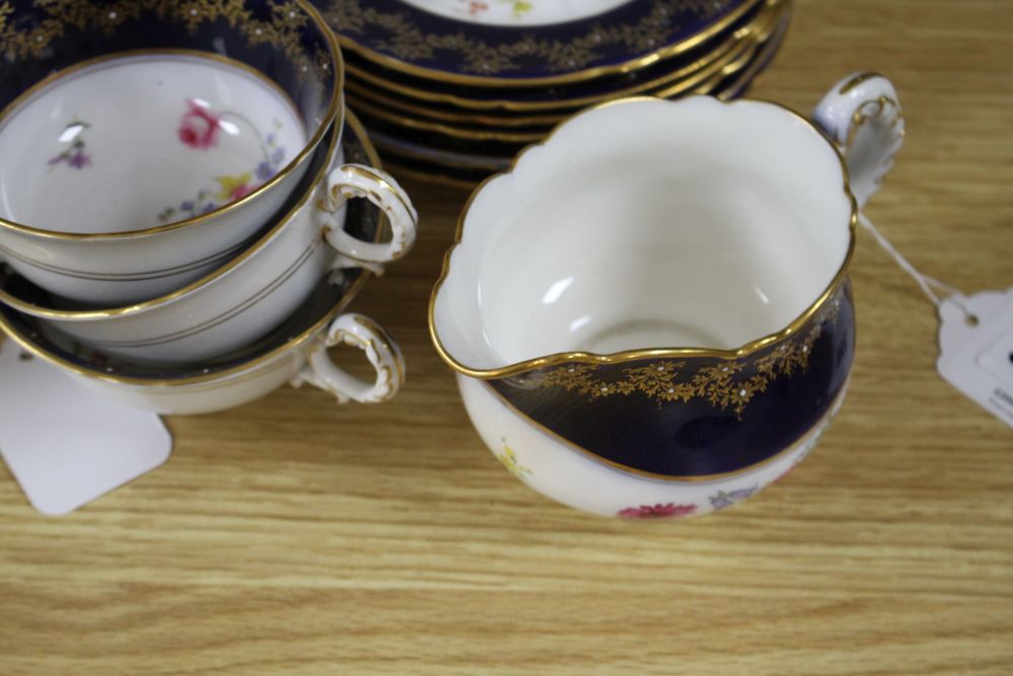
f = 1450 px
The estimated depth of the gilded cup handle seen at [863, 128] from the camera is 33.9 cm.
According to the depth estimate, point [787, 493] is 34.1 cm from the camera.
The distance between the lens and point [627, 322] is 37.4 cm.
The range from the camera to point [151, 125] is 37.4 cm.
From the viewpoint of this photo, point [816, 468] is 34.4 cm away.
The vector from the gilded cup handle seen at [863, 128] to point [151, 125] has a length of 17.9 cm.
